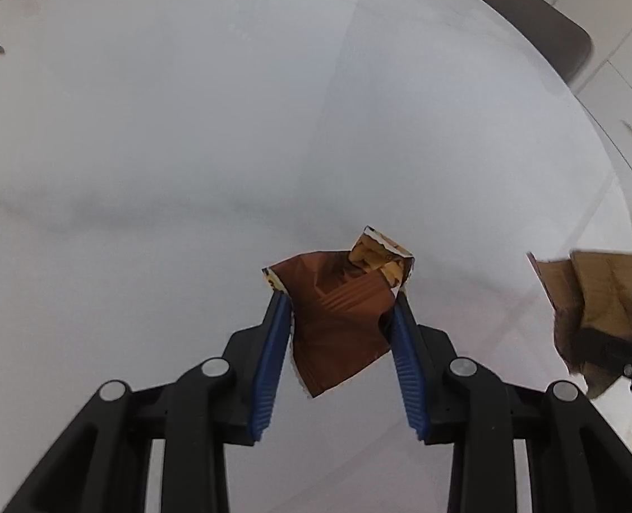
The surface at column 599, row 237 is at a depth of 12.0 inches.
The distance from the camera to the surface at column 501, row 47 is 16.7 inches.
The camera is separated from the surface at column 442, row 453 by 7.6 inches.
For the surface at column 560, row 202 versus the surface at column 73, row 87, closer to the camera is the surface at column 73, row 87.
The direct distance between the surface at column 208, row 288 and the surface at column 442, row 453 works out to 7.4 inches.
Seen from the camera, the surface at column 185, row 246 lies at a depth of 8.4 inches.
